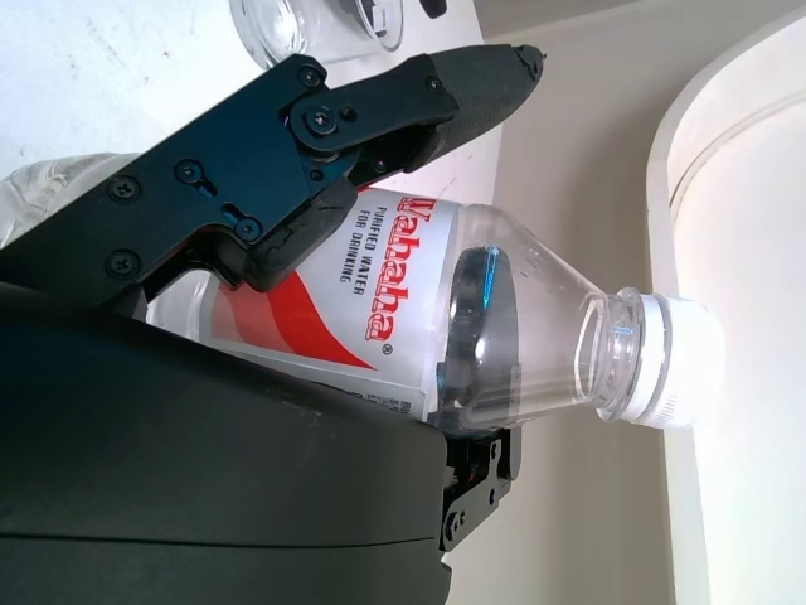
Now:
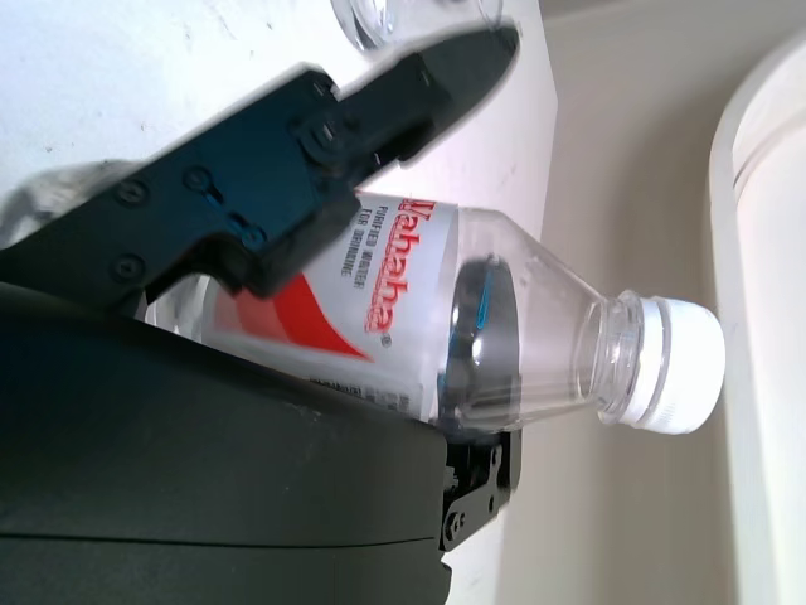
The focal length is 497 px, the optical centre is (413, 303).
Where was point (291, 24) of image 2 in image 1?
[192, 51]
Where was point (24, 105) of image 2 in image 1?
out of view
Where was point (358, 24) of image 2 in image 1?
[266, 50]
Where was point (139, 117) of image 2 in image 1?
[17, 144]
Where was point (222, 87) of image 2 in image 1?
[114, 113]
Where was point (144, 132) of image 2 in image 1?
[23, 158]
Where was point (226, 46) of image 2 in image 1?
[117, 73]
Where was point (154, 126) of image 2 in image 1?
[36, 152]
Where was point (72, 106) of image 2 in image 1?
out of view
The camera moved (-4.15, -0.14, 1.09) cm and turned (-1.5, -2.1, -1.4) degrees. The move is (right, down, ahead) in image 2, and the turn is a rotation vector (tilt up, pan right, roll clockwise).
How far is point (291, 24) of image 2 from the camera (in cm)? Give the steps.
Same point in image 1: (192, 51)
Lens distortion: small
Corrected for the turn = (192, 51) rotated by (1.5, 2.1, 1.4) degrees = (217, 33)
Shift in x = 217 - 291 = -74 px
Pixels from centre = 217 - 413 = -196 px
Depth = (focal length * move right - pixels from centre * move ahead) / shift = (497 * (-4.15) - (-196) * 1.09) / (-74) = (-2062.55 - (-213.64)) / (-74) = -1848.91 / (-74) = 25.0 cm
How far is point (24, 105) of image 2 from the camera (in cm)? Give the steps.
Same point in image 1: out of view, so can't triangulate
Depth: about 14.7 cm
